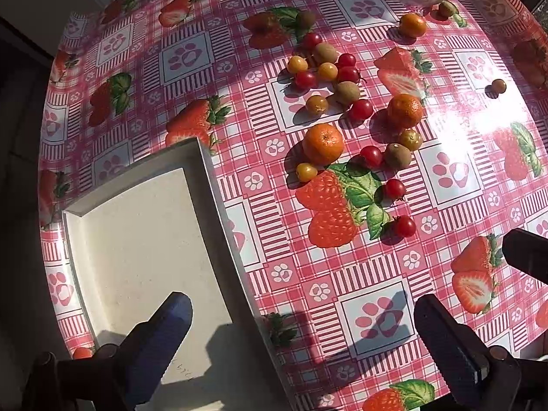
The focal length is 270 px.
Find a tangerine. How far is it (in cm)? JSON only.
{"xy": [323, 143], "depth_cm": 23.6}
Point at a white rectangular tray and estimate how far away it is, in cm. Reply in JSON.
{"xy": [147, 269], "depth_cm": 26.0}
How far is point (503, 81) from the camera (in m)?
0.249
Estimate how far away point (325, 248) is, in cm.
26.0
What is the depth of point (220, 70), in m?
0.280
